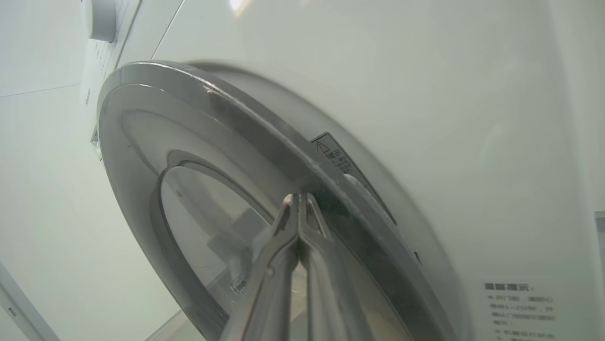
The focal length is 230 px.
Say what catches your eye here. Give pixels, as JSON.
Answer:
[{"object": "door", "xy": [199, 118]}]

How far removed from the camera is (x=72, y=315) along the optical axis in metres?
0.798

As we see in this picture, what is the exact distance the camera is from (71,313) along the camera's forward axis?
2.611 ft
